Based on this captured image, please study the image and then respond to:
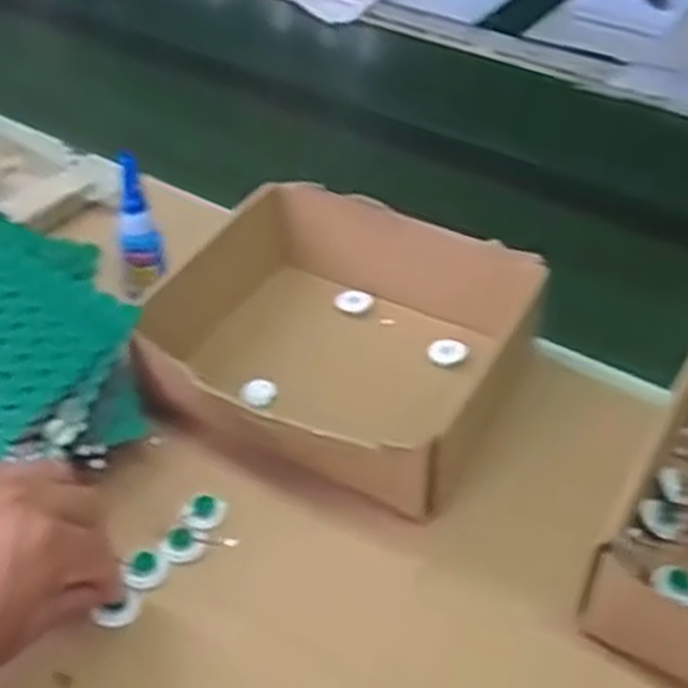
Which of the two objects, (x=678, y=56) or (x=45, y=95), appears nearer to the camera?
(x=678, y=56)

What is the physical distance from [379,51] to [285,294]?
550 millimetres

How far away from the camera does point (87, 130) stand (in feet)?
4.884

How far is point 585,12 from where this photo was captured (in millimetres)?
1101

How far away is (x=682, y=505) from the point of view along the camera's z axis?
54.5cm

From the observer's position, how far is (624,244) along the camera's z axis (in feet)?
4.094

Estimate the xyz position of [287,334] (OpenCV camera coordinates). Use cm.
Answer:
(-3.9, -0.6, 66.8)

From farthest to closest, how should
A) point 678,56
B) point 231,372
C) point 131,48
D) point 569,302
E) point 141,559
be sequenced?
point 131,48
point 569,302
point 678,56
point 231,372
point 141,559

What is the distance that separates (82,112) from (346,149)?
0.408m

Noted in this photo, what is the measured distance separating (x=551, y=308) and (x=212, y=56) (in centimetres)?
60.5

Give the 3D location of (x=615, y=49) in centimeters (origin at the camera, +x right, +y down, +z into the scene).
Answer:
(29.0, -31.4, 102.9)

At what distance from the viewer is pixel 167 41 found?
139.7 centimetres

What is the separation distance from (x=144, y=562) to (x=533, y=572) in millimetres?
214

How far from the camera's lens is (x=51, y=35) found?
1.431 metres

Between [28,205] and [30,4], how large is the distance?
2.620ft

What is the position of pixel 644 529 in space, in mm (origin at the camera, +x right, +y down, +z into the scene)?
(166, 102, 534)

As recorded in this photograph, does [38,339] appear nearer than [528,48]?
Yes

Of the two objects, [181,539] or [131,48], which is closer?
[181,539]

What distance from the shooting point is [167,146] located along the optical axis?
1.484 m

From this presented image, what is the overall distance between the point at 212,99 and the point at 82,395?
98.4cm

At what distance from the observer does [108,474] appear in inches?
21.77

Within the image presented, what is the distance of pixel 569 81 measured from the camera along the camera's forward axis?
980mm

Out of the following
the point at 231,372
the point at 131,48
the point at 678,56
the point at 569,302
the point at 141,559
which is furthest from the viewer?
the point at 131,48
